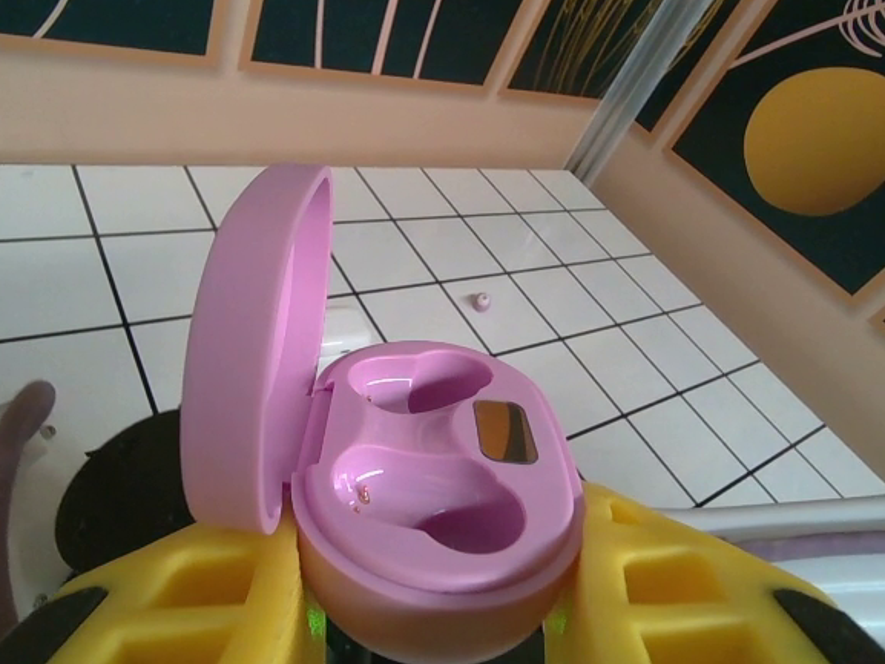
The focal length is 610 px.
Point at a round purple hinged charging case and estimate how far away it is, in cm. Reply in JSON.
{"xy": [419, 463], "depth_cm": 8.5}
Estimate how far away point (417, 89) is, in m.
0.709
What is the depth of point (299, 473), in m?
0.081
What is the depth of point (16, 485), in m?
0.230
